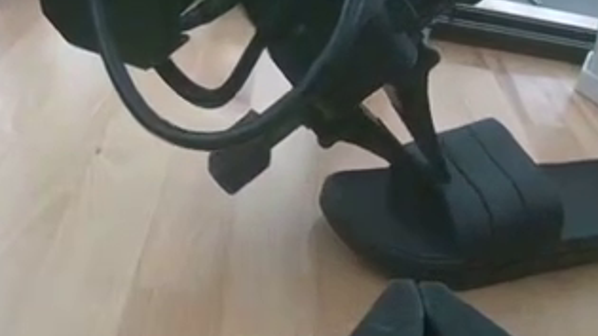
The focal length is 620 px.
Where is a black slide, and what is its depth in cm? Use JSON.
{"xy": [523, 219], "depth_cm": 35.1}
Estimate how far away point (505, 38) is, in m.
0.693
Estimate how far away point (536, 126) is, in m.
0.557
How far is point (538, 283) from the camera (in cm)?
38.0
